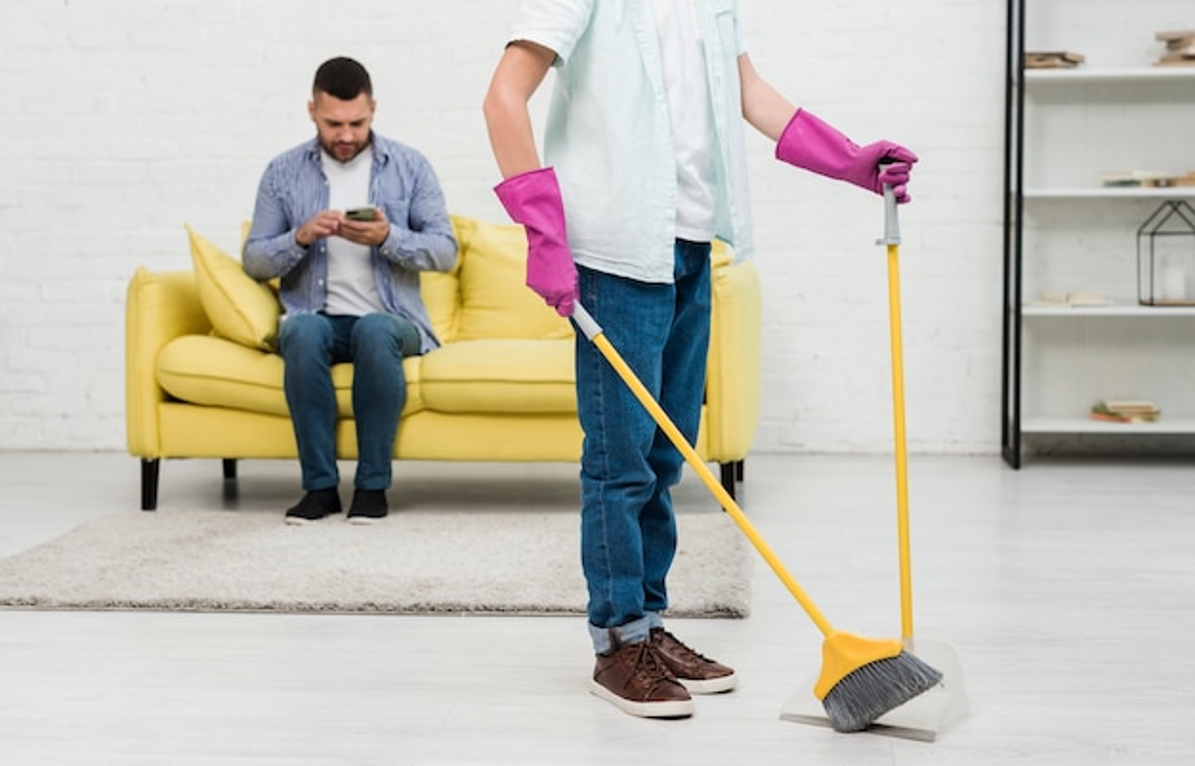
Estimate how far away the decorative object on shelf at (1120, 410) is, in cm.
472.3
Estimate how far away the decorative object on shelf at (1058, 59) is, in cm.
464.1
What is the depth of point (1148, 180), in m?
4.64
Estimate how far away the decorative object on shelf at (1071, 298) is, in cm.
470.3
